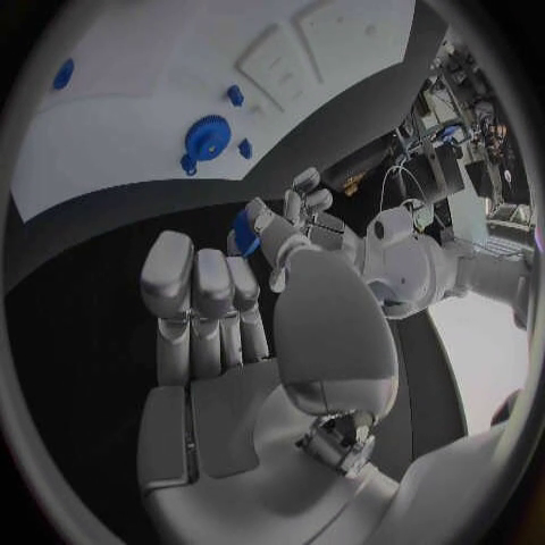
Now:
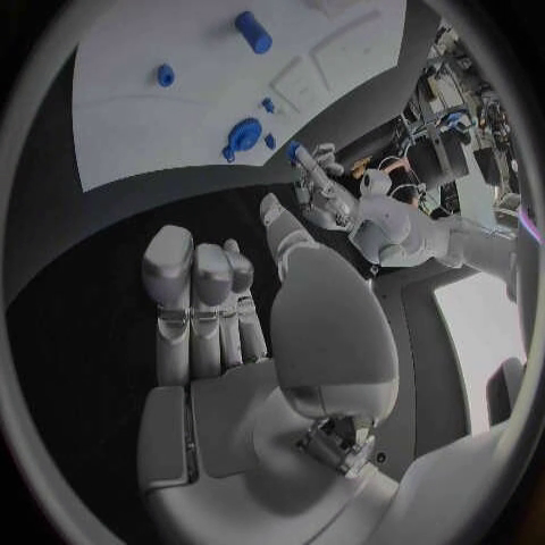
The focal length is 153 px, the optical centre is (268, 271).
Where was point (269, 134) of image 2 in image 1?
[245, 140]
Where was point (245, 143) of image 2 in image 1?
[209, 150]
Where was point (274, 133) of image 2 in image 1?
[249, 138]
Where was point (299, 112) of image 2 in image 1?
[282, 111]
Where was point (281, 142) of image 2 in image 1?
[261, 151]
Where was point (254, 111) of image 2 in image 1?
[217, 104]
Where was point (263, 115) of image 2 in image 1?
[231, 111]
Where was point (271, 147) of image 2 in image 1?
[248, 156]
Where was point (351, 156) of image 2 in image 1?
[342, 172]
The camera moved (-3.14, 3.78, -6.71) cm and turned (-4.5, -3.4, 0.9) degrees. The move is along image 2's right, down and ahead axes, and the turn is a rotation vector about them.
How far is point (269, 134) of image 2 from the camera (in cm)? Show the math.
In image 1: (245, 140)
Lens distortion: too large to triangulate
Depth ≈ 26.4 cm
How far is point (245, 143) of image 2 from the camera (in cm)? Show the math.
In image 1: (209, 150)
Lens distortion: too large to triangulate
Depth ≈ 22.4 cm
